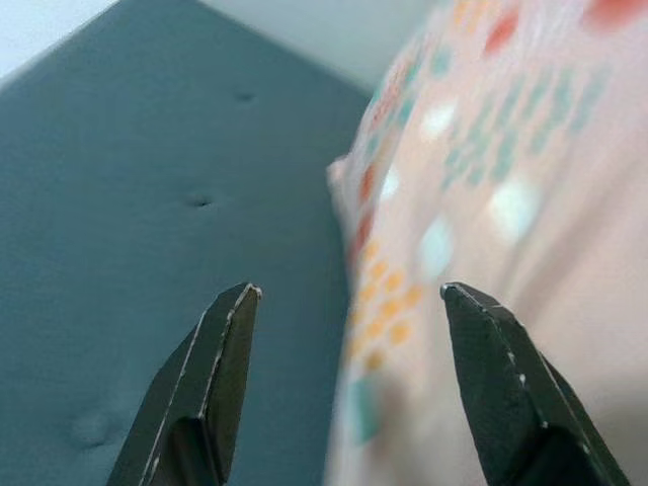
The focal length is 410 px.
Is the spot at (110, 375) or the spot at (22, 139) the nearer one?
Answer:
the spot at (110, 375)
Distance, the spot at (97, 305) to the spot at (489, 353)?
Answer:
0.266 metres
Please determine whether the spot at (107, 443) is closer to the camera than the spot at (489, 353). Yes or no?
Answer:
no
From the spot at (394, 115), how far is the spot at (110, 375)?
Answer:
0.271 metres
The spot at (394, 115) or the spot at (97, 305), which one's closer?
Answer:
the spot at (97, 305)
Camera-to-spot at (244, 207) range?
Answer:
0.406 metres
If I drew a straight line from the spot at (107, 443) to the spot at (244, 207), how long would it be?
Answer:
0.234 metres
